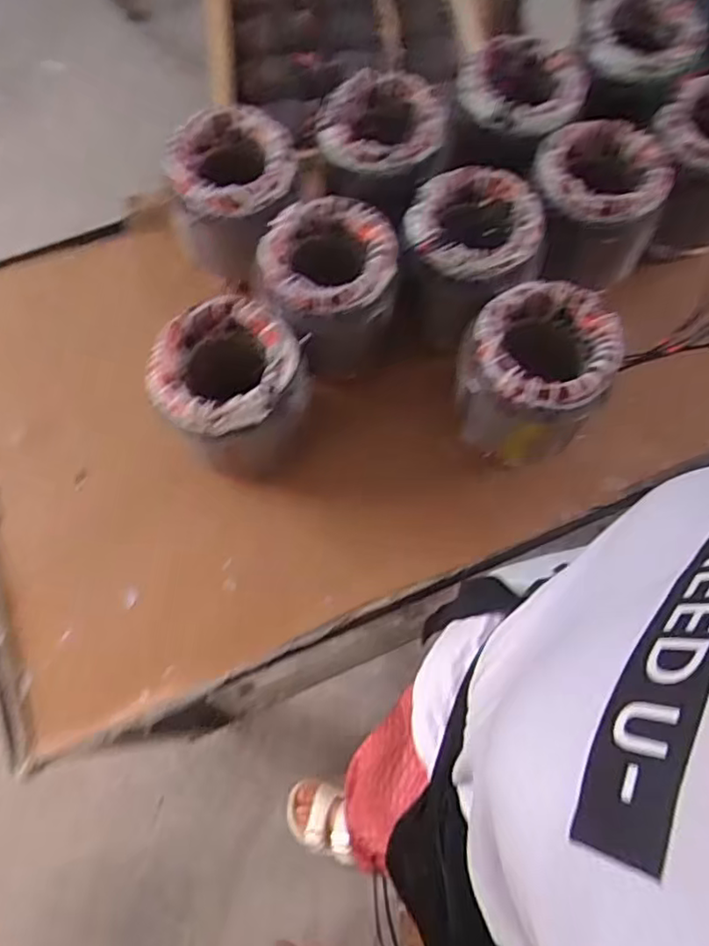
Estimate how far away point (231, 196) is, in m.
0.67
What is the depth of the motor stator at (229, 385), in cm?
65.7
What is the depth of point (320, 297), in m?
0.62
